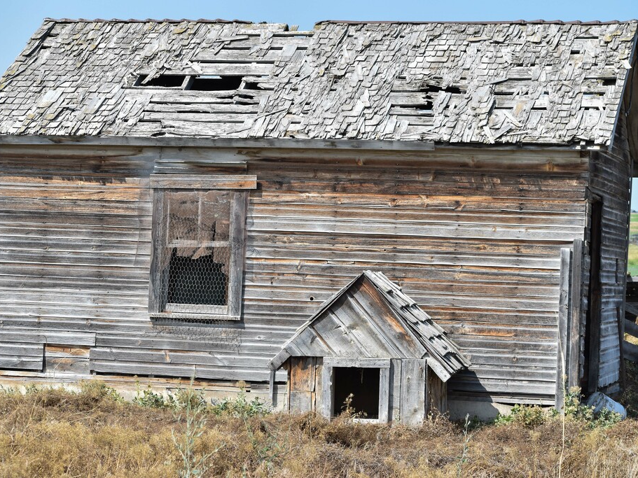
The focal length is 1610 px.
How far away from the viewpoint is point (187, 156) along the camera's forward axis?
21357 mm

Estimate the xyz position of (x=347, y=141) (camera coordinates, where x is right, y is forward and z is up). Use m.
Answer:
(0.35, 20.03, 1.22)

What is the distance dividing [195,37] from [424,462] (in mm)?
12006

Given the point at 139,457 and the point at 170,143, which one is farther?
the point at 170,143

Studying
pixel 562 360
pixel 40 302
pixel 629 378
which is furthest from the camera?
pixel 629 378

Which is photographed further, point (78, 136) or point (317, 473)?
point (78, 136)

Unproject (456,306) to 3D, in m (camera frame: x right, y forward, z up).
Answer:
(1.72, 20.16, -0.84)

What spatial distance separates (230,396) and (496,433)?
4.50 meters

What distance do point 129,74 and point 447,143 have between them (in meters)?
5.95

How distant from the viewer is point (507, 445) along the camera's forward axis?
16.8 metres

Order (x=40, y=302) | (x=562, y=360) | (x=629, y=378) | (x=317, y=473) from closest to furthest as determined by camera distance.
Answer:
(x=317, y=473)
(x=562, y=360)
(x=40, y=302)
(x=629, y=378)

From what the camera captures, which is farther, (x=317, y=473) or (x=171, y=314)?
(x=171, y=314)

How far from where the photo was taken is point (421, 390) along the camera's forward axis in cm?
1783

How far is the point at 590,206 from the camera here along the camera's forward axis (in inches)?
815

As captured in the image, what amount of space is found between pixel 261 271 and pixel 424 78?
365cm

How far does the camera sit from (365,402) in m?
22.0

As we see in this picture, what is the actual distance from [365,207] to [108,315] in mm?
3875

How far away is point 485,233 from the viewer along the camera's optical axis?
20.1 m

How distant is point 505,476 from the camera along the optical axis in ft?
47.6

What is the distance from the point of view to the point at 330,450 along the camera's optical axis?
15039 mm

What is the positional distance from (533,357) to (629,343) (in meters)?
7.17

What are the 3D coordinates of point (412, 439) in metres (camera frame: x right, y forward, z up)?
(0.98, 16.84, -2.10)

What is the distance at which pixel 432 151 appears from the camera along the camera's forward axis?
20.3 meters
